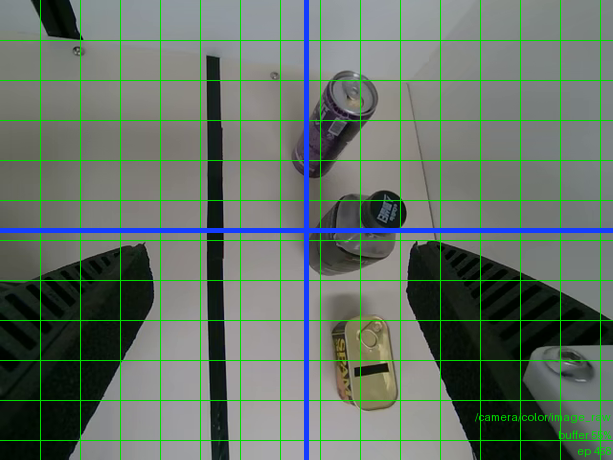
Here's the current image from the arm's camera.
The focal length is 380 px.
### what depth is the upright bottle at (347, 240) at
About 36.8 cm

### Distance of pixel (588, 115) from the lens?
About 34.1 cm

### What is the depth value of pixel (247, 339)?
About 43.1 cm

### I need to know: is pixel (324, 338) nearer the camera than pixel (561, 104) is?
No

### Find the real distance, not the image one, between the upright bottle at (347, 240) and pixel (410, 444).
About 27.4 cm

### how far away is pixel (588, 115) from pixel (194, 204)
About 41.9 cm

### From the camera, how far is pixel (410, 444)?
About 44.8 cm

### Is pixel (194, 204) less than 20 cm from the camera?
No

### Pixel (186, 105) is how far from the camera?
About 49.5 cm

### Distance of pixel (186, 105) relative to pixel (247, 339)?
About 31.0 cm

